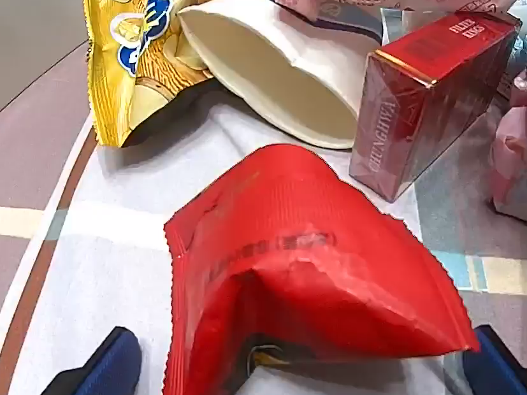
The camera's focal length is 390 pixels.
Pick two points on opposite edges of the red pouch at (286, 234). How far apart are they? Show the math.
Actual size ≈ 5.9 cm
Edges: (266, 146), (314, 357)
Size in pixels = √((314 - 266)² + (357 - 146)²) = 216 px
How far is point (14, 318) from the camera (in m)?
0.12
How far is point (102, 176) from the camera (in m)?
0.17
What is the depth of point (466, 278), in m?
0.14
